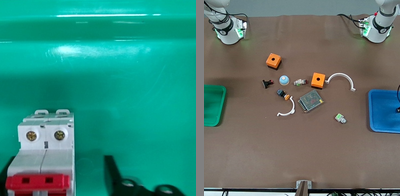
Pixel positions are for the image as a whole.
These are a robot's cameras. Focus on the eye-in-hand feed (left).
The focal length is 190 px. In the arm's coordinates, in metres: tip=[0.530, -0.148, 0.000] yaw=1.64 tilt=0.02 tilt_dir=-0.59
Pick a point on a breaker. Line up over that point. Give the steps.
Breaker: at (45, 152)
Going straight down, the gripper lands at: (62, 159)
Error right in the picture: about -0.007 m
Error up in the picture: about 0.027 m
Picture right, in the arm's axes = (cos(yaw), sin(yaw)) = (cos(1.64), sin(1.64)) = (-0.069, 0.998)
Picture up, in the arm's axes = (-sin(yaw), cos(yaw)) = (-0.998, -0.069)
Move = error right * picture right + error up * picture up = -0.007 * (-0.069, 0.998) + 0.027 * (-0.998, -0.069) = (-0.026, -0.009) m
New position = tip + move = (0.530, -0.148) + (-0.026, -0.009) = (0.504, -0.157) m
Length of the move = sqrt((-0.026)^2 + (-0.009)^2) = 0.028 m
Lined up before moving (within 0.02 m)? 0.028 >= 0.02, so no
